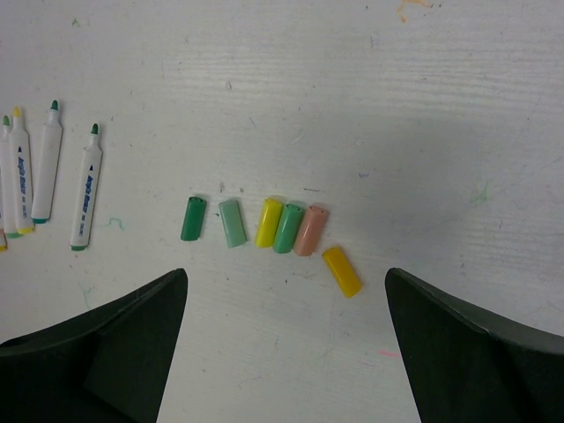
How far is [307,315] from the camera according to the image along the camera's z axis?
0.24 metres

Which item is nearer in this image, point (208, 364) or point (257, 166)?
point (257, 166)

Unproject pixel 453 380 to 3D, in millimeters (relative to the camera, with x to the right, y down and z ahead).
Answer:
(43, 42, 89)

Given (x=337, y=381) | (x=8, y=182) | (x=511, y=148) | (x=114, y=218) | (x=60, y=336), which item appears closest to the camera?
(x=60, y=336)

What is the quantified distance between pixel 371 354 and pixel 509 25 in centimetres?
19.9

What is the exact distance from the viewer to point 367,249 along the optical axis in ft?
0.69

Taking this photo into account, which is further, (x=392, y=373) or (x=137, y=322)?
(x=392, y=373)

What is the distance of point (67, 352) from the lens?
0.07 m

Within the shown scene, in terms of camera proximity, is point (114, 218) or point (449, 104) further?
point (114, 218)

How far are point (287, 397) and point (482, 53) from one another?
25.6 centimetres

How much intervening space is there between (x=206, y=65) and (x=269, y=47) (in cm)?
4.4

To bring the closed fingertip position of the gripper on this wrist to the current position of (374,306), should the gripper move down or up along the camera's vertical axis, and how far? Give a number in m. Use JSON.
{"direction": "down", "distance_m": 0.038}

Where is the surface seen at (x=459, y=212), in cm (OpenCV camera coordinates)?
(9.2, -0.2, 18.7)

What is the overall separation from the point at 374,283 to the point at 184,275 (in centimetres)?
12.0

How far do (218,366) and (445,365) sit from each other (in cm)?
22.8

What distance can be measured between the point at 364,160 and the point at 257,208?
0.08 m

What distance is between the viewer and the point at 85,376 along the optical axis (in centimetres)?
7.4

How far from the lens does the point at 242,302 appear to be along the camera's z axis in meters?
0.26

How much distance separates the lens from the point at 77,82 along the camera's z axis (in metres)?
0.26

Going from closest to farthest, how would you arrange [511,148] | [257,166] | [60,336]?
[60,336] → [511,148] → [257,166]

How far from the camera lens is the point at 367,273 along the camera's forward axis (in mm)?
215

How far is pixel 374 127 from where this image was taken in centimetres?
19.1

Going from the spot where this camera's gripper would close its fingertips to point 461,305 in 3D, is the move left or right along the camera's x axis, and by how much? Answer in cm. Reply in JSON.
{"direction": "right", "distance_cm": 5.1}

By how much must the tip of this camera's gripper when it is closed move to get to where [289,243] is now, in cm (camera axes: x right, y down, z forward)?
(0.2, -0.1, 7.0)

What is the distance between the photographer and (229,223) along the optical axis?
231 mm

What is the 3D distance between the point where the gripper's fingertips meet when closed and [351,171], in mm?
78

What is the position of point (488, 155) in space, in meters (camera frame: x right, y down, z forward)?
(0.102, -0.031, 0.175)
